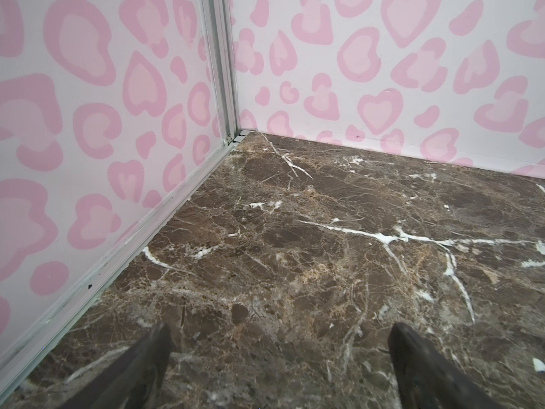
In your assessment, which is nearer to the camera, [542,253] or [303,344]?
[303,344]

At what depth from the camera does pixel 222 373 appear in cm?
17.4

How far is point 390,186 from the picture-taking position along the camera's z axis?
32.9 centimetres

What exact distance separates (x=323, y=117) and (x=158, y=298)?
38.2 centimetres

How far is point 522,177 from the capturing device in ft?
1.113

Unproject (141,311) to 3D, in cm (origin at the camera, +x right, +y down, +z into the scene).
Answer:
(-11.7, 9.0, 21.0)

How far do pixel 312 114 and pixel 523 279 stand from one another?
1.194 feet

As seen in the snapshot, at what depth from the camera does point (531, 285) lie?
0.215 metres

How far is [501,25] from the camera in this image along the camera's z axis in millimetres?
292

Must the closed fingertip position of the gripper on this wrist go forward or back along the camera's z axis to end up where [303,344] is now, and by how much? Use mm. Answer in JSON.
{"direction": "forward", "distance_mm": 90}

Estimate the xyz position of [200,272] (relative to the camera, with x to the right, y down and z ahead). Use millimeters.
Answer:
(-73, 65, 236)

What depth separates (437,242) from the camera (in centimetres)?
25.5

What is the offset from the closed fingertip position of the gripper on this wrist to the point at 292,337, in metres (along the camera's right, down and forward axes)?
(0.014, 0.053, 0.094)

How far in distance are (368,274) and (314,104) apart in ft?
1.031

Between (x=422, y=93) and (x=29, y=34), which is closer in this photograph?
(x=29, y=34)

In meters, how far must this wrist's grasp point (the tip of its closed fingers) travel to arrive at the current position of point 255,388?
0.104

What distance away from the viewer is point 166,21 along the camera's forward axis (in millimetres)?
321

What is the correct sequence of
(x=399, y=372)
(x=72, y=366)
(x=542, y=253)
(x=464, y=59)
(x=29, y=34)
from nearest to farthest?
1. (x=399, y=372)
2. (x=72, y=366)
3. (x=29, y=34)
4. (x=542, y=253)
5. (x=464, y=59)

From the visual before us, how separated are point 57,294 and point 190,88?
31.6 cm

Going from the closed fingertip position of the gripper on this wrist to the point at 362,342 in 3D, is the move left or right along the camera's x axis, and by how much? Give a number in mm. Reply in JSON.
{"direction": "right", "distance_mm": 71}

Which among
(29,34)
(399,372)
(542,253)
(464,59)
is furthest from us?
(464,59)

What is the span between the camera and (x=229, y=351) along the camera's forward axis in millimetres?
184

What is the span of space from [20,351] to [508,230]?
1.749 ft

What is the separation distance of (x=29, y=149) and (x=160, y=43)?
0.202 m

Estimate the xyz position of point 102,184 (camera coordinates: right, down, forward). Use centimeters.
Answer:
(-20.6, -2.3, 28.6)

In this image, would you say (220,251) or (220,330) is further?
(220,251)

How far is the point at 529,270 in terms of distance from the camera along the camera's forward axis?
0.742 ft
